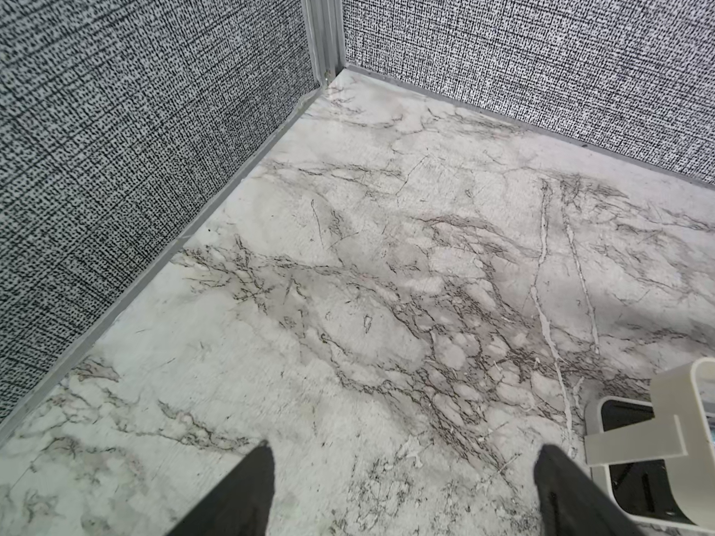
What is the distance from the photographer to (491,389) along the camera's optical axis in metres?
0.268

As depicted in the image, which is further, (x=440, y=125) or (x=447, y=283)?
(x=440, y=125)

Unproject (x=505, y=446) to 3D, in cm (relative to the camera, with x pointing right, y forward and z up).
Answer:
(11.8, 24.6, -13.2)

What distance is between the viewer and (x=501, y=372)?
275 mm

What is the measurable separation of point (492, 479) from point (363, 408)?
0.110 metres

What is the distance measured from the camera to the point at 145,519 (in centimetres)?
24.4

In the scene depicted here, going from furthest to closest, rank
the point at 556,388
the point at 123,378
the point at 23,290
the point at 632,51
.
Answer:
the point at 632,51, the point at 23,290, the point at 123,378, the point at 556,388

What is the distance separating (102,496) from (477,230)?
37.6 cm

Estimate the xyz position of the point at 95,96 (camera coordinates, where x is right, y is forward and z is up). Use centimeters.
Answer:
(-22.0, 31.7, 13.7)

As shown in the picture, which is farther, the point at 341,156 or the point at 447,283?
the point at 341,156

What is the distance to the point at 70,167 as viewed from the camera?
1.048 feet

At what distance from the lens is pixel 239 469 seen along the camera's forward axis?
8.4 cm

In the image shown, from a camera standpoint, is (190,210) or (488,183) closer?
(488,183)

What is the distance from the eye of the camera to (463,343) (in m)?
0.290

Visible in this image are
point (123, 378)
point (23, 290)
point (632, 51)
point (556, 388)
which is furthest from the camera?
point (632, 51)

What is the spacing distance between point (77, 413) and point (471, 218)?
385 millimetres

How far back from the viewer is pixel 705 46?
1.062 ft

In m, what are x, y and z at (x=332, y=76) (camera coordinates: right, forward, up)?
(-0.035, 0.552, 0.291)

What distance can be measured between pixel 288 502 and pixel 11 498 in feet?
0.617

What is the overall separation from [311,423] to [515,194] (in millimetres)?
319

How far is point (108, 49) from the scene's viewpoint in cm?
31.3

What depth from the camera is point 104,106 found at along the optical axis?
326mm
